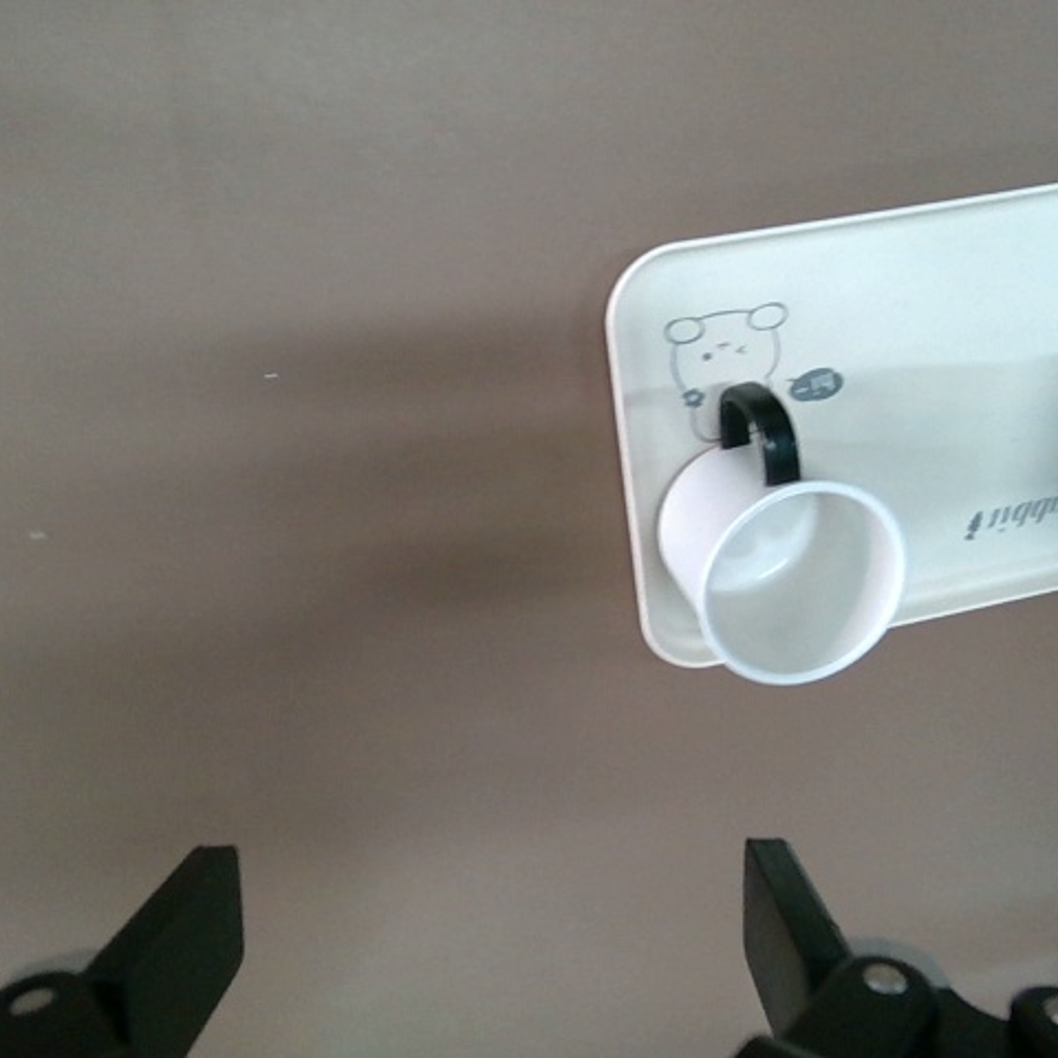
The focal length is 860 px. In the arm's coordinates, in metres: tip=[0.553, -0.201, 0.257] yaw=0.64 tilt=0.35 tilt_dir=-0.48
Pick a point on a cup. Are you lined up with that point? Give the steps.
Cup: pixel (787, 563)
Going straight down, the gripper lands at: (439, 455)
Error right in the picture ≈ 0.181 m
Error up in the picture ≈ -0.072 m
Picture right, in the arm's axes = (cos(yaw), sin(yaw)) = (cos(0.64), sin(0.64)) = (0.802, 0.597)
Picture up, in the arm's axes = (-sin(yaw), cos(yaw)) = (-0.597, 0.802)
Move = error right * picture right + error up * picture up = 0.181 * (0.802, 0.597) + (-0.072) * (-0.597, 0.802) = (0.188, 0.050) m
Goal = tip + move = (0.553, -0.201) + (0.188, 0.050) = (0.741, -0.151) m
Distance to move = sqrt(0.188^2 + 0.050^2) = 0.195 m
Lined up (within 0.02 m)? 0.195 >= 0.02, so no
